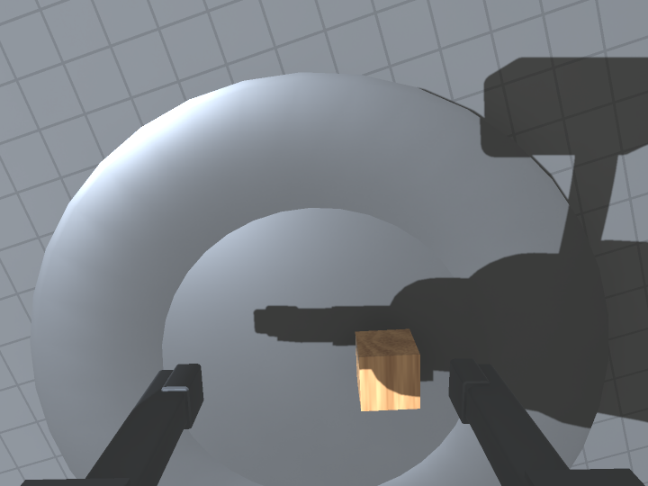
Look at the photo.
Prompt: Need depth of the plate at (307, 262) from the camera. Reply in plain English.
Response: Seen from the camera, the plate at (307, 262) lies at a depth of 20.6 centimetres.

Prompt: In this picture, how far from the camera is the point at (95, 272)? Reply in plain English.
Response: The distance between the lens and the point at (95, 272) is 19.9 centimetres.

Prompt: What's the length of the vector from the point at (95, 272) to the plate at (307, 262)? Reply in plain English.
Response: From the point at (95, 272) to the plate at (307, 262) it is 8.9 centimetres.

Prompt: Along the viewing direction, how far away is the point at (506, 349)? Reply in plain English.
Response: The point at (506, 349) appears at a camera distance of 21.2 centimetres.

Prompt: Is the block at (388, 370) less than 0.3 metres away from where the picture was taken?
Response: Yes

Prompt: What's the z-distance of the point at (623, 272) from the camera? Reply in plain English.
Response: The range from the camera to the point at (623, 272) is 21.1 centimetres.

